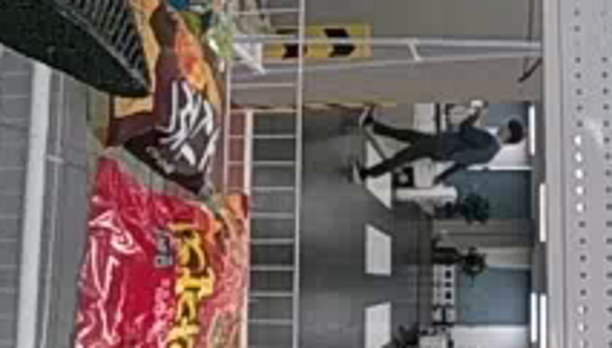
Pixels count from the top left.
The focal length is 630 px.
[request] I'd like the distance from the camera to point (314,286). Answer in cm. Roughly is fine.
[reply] Approximately 521 cm.
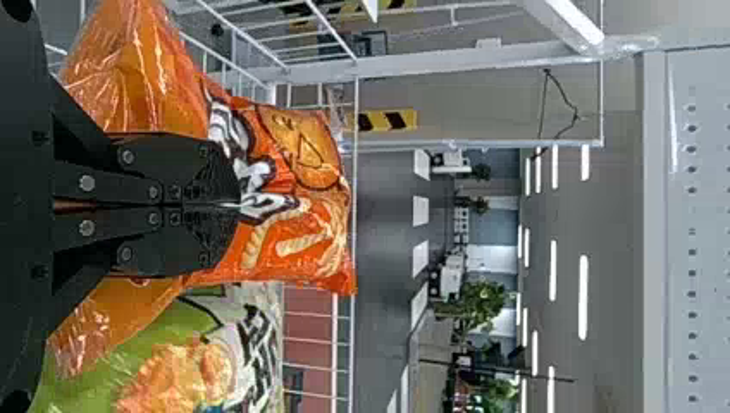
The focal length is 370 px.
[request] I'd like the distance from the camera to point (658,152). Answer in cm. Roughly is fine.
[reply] Approximately 29 cm.
